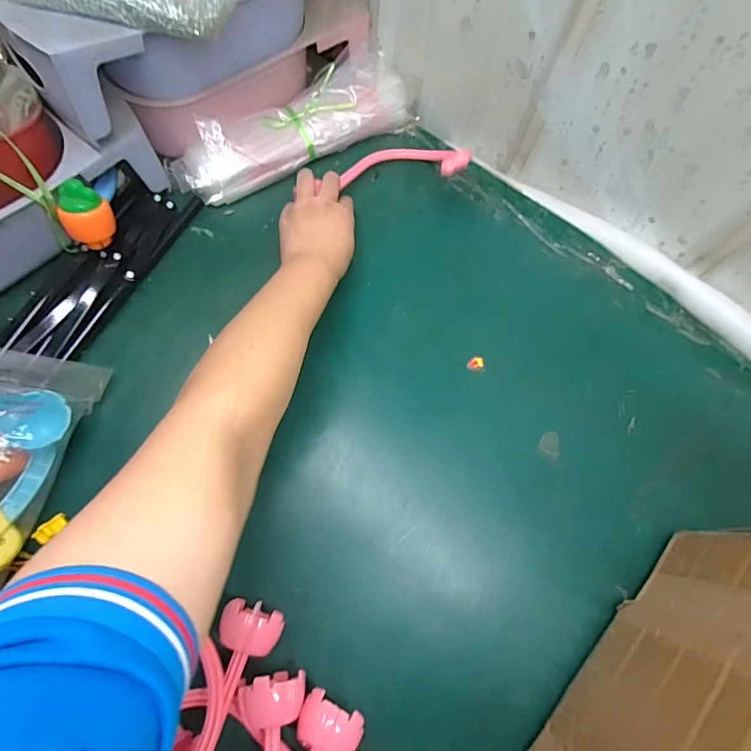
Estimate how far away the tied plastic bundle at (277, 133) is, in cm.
51.0
